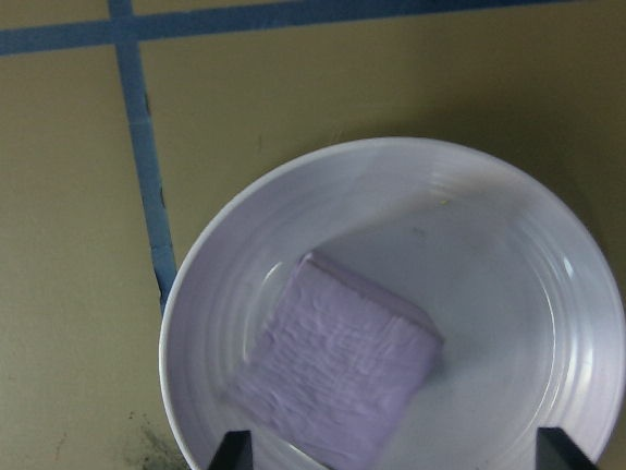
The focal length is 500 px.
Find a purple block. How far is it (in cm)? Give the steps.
Pixel: (342, 357)
Endpoints: (266, 326), (406, 406)
Size in the image = √((406 - 266)² + (406 - 326)²) = 161 px
Real size ≈ 7.9 cm
Depth = focal length × real size / size in the image = 500 × 7.9 / 161 = 24.5 cm
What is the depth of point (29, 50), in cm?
21.0
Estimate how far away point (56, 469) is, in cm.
25.5
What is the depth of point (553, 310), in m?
0.232
